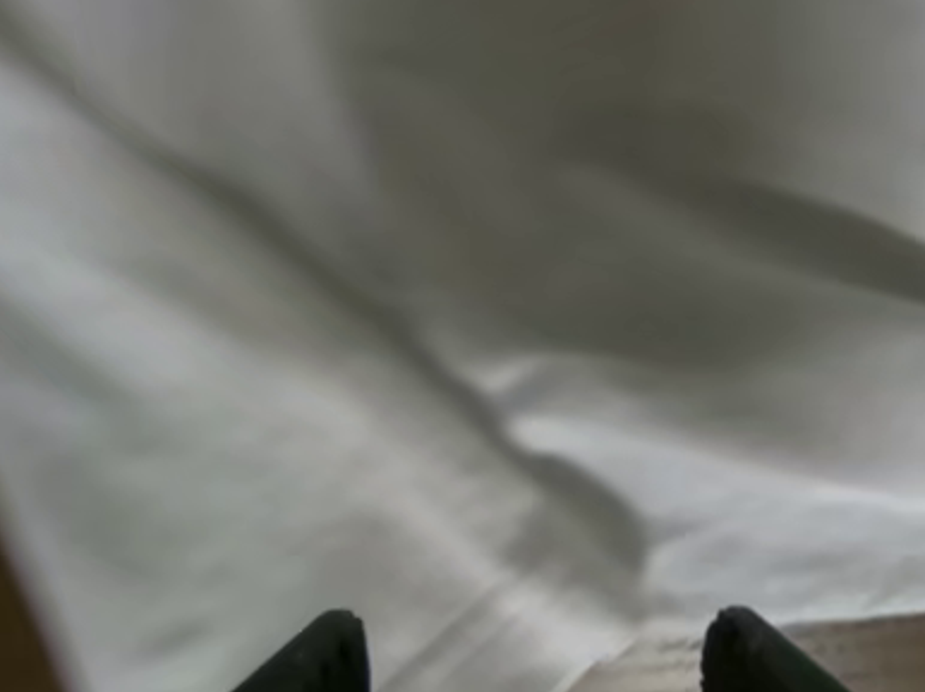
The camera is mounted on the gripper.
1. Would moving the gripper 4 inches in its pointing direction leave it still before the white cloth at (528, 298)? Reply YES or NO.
NO.
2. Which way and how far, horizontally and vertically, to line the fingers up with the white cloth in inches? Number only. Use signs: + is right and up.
+0.0, +1.0
